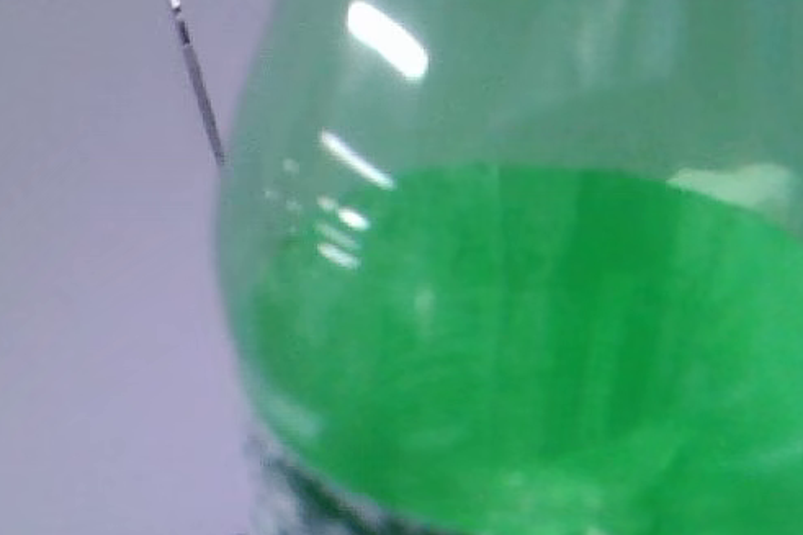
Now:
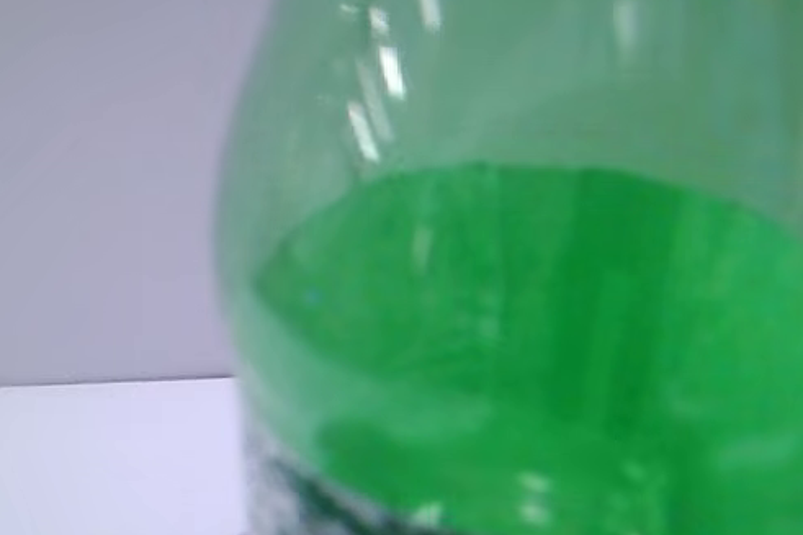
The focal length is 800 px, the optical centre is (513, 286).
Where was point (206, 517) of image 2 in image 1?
out of view
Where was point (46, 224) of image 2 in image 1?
[55, 484]
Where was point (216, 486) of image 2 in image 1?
out of view
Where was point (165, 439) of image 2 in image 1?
out of view
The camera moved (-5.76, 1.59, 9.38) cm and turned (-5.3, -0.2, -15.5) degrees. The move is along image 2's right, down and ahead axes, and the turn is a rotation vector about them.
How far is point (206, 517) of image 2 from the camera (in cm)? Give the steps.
Same point in image 1: out of view, so can't triangulate
Depth ~ 18.7 cm
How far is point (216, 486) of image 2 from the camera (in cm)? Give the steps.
Same point in image 1: out of view, so can't triangulate
Depth ~ 19.6 cm
